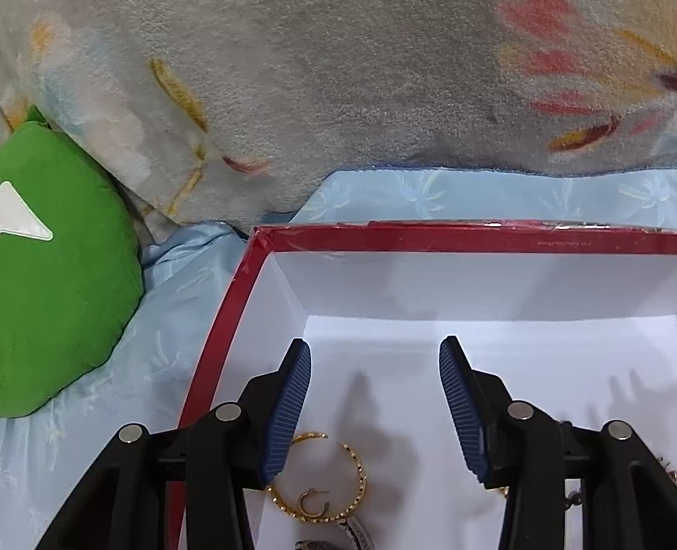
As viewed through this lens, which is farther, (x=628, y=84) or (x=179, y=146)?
(x=179, y=146)

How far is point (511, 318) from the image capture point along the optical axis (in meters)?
0.206

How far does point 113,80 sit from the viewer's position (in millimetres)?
196

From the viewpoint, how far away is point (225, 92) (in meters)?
0.205

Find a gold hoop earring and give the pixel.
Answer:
(356, 464)

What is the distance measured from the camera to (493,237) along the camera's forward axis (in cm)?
15.5

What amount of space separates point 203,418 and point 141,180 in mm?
288

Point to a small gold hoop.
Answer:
(311, 504)

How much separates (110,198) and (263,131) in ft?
0.625

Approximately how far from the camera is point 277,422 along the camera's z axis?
0.083 m

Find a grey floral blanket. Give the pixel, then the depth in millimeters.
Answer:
[345, 47], 174 millimeters

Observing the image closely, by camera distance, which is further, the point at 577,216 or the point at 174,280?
the point at 174,280

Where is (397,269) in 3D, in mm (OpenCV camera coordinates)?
(32, -3, 187)

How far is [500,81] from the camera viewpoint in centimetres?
17.1

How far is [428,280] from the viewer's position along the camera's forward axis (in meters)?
0.189

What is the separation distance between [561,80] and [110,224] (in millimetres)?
392

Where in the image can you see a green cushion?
(29, 272)

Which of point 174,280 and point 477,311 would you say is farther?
point 174,280

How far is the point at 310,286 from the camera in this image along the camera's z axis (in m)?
0.217

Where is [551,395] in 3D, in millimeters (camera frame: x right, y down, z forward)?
(127, 76, 173)

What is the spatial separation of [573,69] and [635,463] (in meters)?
0.206
